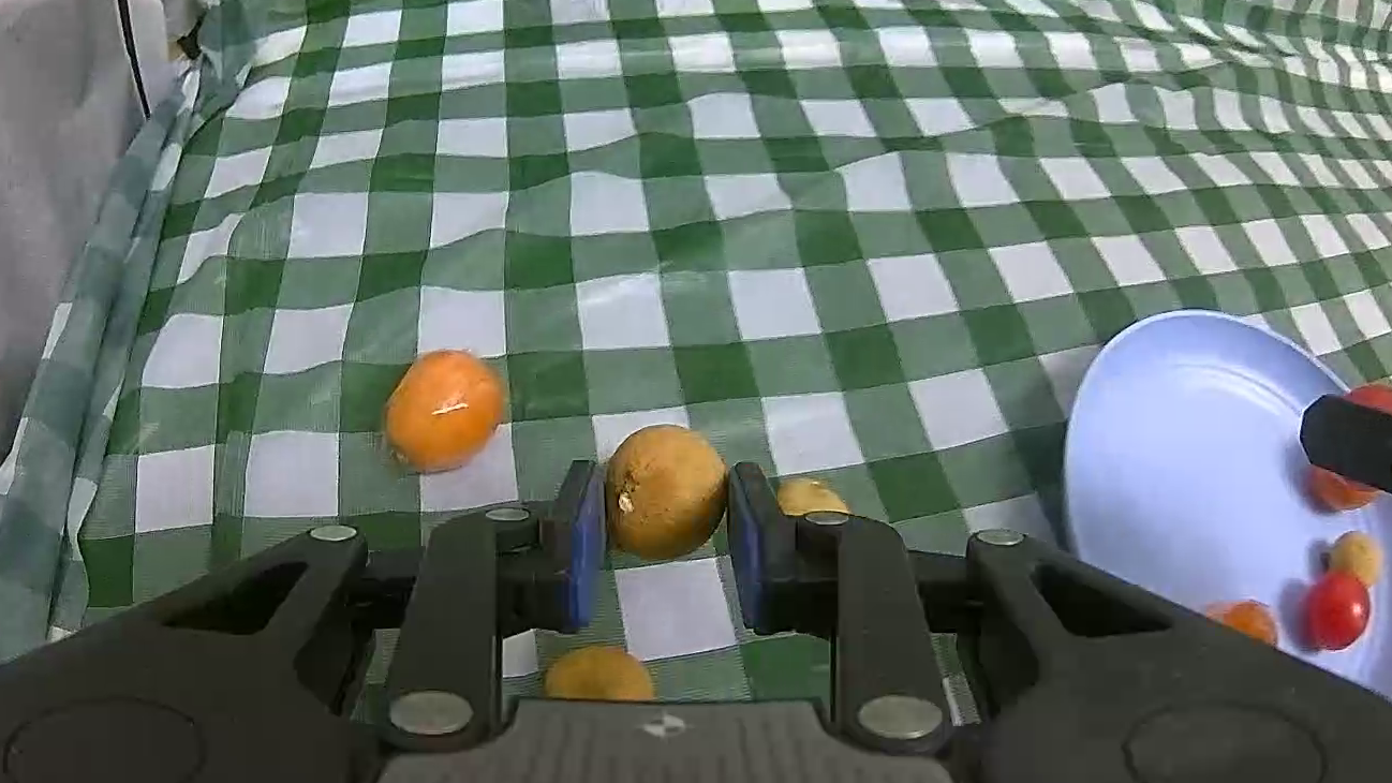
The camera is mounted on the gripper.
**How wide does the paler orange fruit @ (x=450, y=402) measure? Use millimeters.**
approx. 34mm

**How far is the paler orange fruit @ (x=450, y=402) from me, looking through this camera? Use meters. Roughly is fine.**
approx. 0.25m

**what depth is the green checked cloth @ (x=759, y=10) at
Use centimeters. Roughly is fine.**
approx. 46cm

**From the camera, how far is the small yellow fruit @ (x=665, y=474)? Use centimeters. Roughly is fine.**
approx. 14cm

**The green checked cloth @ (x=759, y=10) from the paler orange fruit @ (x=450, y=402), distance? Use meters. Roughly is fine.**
approx. 0.32m

